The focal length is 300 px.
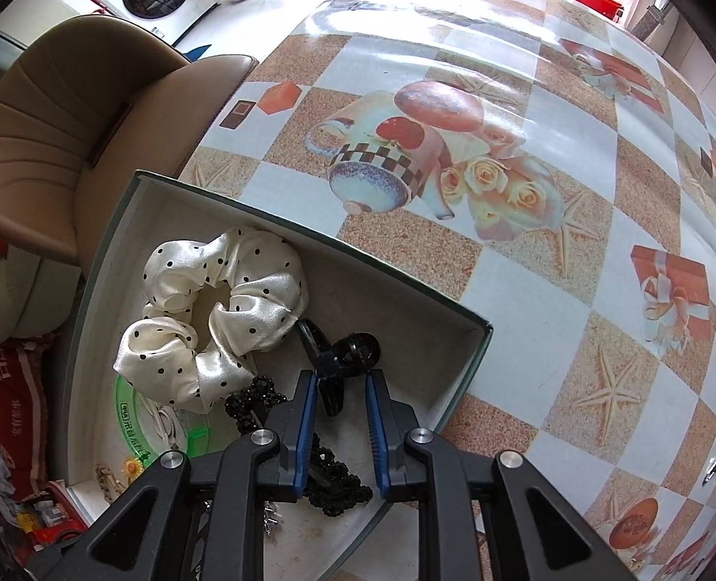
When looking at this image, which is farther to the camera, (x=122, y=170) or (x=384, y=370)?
(x=122, y=170)

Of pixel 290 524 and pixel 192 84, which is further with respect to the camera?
pixel 192 84

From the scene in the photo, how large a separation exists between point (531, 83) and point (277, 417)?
9.01 inches

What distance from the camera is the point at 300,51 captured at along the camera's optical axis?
17.2 centimetres

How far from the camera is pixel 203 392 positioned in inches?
4.28

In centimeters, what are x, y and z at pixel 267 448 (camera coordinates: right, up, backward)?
(-2.3, -4.1, -6.8)

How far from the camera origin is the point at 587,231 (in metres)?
0.120

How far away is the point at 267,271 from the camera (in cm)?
12.7

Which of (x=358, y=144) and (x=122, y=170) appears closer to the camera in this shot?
(x=358, y=144)

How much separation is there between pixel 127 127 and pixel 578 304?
707mm

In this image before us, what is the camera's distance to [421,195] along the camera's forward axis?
14.0 centimetres

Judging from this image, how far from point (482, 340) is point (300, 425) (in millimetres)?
64

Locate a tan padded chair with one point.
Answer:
(55, 134)

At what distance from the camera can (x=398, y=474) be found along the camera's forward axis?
6.5 centimetres

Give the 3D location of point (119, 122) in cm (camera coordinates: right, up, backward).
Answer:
(-48.9, 36.7, -40.2)

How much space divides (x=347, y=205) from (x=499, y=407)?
0.122 m

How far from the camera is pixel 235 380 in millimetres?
114

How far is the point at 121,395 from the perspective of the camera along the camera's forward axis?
141 millimetres
